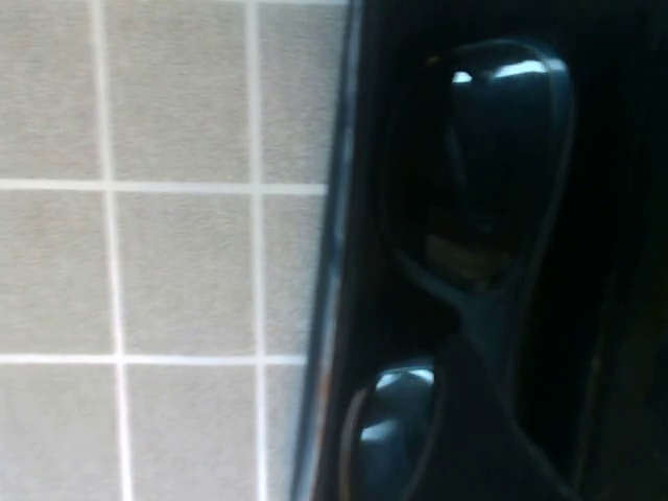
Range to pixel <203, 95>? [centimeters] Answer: about 16.3 centimeters
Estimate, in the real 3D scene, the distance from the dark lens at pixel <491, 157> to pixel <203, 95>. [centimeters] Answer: about 7.4 centimeters
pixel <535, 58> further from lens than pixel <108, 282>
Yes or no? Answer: no
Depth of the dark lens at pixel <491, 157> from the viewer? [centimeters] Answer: about 14.9 centimeters
